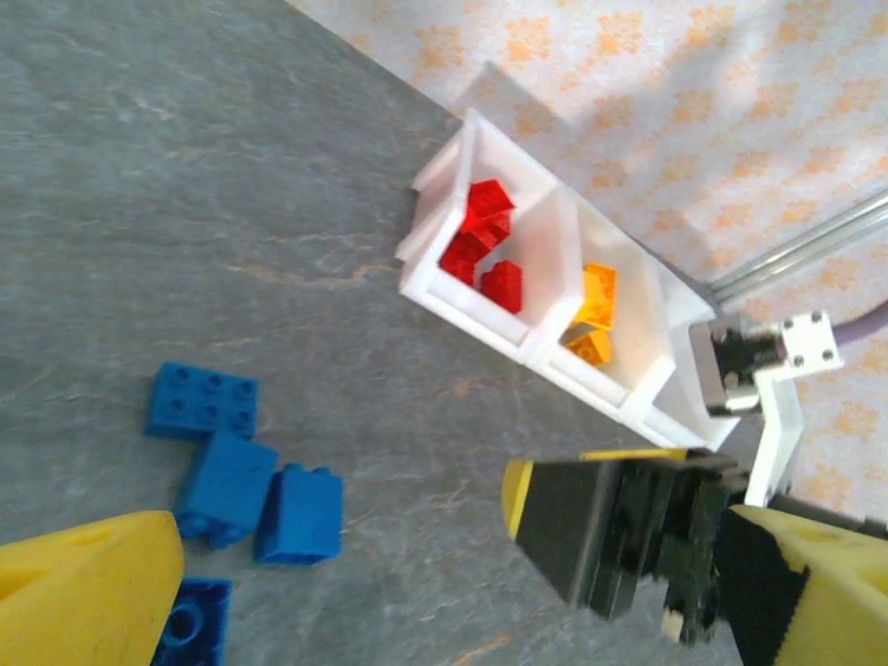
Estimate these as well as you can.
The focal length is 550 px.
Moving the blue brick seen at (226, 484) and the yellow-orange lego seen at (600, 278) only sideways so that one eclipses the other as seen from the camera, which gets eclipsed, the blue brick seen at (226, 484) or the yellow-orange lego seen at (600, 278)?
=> the yellow-orange lego
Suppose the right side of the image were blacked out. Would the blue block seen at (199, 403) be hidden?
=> no
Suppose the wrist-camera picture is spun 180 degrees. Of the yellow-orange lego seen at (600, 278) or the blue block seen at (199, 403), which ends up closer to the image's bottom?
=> the yellow-orange lego
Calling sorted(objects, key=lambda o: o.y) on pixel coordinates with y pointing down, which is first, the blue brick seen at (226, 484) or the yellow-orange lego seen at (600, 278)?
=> the yellow-orange lego
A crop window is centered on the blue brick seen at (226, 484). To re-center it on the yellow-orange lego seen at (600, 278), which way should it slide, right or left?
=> right
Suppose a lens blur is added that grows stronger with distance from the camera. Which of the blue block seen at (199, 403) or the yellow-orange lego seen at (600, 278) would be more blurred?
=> the yellow-orange lego
